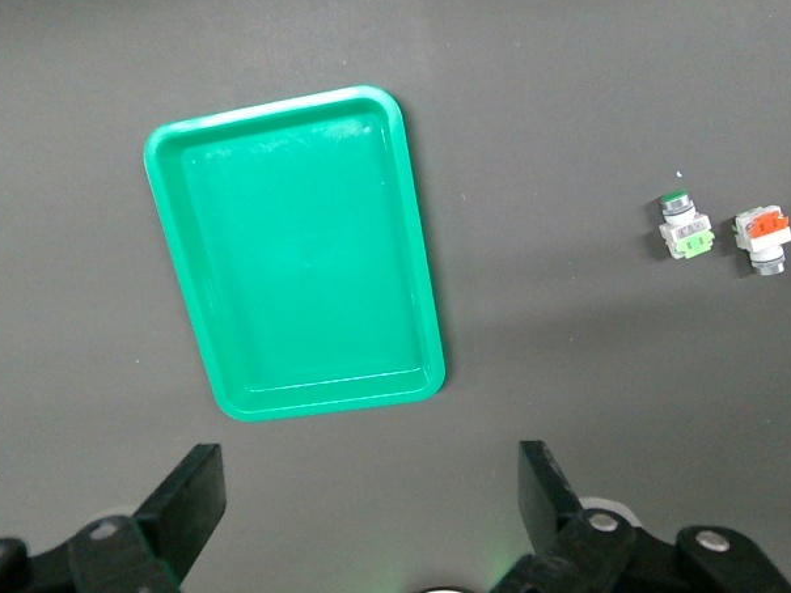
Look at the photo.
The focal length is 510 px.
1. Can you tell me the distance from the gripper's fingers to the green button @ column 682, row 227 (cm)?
Looks like 44.7 cm.
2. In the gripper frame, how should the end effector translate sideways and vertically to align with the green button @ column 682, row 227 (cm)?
Shift 28.1 cm to the right and 8.9 cm up.
